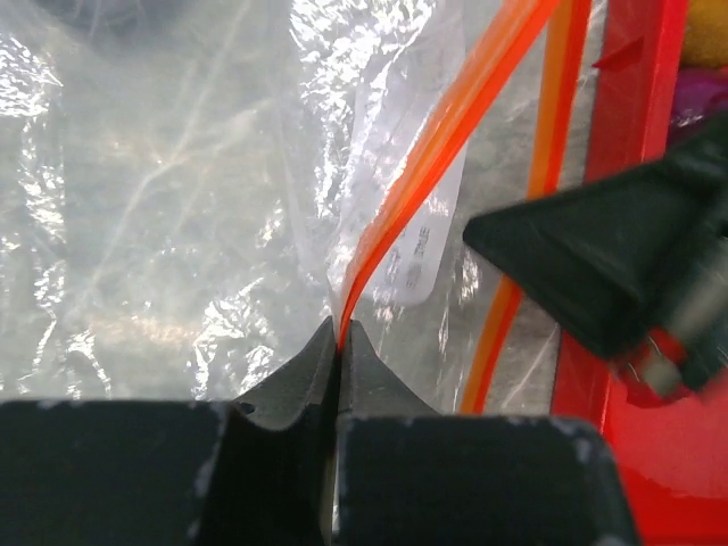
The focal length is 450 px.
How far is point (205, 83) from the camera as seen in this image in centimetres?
27.1

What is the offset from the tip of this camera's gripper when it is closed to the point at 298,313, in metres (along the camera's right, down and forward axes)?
(-0.036, 0.007, 0.143)

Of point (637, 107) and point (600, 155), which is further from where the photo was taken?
point (600, 155)

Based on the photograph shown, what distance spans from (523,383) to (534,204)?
192mm

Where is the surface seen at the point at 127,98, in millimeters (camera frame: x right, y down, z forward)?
(-141, -107, 266)

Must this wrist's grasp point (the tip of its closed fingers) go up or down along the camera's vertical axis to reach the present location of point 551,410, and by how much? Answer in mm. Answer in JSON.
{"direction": "down", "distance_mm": 80}

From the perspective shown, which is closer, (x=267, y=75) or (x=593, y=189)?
(x=593, y=189)

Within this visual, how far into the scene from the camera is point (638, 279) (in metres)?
0.140

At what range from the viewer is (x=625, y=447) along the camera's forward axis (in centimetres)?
33.0

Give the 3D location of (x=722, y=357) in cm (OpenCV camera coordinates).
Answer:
(9.2, 2.1, 11.2)

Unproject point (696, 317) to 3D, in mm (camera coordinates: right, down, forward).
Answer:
(89, 11, 117)

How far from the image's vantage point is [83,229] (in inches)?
10.61

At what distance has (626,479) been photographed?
333 millimetres

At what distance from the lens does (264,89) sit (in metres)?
0.276

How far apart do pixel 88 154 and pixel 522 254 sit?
0.835ft

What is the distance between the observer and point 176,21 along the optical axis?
0.266 metres

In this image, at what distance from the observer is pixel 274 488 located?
5.4cm

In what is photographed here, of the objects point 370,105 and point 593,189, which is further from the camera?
point 370,105

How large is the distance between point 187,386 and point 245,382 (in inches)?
1.45

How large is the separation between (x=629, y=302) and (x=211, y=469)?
0.481ft

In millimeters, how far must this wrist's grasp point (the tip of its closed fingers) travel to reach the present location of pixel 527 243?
78

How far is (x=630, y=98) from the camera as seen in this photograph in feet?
0.844

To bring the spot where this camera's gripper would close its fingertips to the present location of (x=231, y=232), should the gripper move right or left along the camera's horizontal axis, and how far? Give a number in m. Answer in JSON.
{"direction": "left", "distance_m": 0.077}

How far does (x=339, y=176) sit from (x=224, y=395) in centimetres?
16.1

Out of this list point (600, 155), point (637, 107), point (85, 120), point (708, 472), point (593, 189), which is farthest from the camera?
point (708, 472)

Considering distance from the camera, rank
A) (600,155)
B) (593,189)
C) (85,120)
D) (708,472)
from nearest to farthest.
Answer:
(593,189), (85,120), (600,155), (708,472)

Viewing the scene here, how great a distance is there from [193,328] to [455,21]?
0.262 m
